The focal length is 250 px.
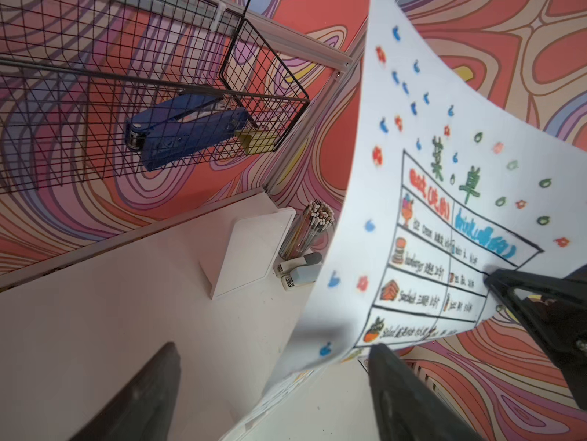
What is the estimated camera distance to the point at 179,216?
645 millimetres

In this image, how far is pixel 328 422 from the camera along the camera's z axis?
0.548 m

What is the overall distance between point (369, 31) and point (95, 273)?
1.882 feet

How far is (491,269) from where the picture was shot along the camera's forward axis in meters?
0.203

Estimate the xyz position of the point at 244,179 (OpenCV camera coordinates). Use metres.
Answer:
(-0.163, -0.126, 0.794)

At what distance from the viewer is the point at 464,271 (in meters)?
0.179

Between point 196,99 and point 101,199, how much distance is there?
32.4cm

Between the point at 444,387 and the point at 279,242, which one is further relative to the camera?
the point at 444,387

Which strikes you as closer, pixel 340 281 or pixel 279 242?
pixel 340 281

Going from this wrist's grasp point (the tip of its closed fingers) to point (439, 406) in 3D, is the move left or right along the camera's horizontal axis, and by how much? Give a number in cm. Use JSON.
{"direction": "right", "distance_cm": 4.7}

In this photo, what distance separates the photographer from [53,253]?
0.434m

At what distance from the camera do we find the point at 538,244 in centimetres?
18.7

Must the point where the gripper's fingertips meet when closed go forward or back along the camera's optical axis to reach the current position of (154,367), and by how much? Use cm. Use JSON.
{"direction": "back", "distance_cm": 2.0}

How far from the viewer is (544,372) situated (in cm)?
63.7

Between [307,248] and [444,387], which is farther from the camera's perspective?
[444,387]

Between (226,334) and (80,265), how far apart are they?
12.58 inches

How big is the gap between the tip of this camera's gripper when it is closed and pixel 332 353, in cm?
2.6

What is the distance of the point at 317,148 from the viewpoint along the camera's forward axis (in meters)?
0.785

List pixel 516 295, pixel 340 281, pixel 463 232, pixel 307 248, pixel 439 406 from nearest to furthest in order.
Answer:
pixel 439 406 → pixel 340 281 → pixel 463 232 → pixel 516 295 → pixel 307 248

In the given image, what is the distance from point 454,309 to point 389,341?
0.074 m

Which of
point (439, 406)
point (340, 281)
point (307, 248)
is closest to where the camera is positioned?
point (439, 406)

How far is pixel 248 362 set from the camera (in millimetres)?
524

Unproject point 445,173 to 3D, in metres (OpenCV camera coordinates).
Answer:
(0.082, -0.024, 0.143)

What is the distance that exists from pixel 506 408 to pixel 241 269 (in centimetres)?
78.4

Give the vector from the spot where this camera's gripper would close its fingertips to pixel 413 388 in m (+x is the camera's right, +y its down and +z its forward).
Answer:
(0.042, -0.005, -0.022)

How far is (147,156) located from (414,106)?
19.9 cm

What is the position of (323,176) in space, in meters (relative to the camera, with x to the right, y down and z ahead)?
(0.091, -0.134, 0.801)
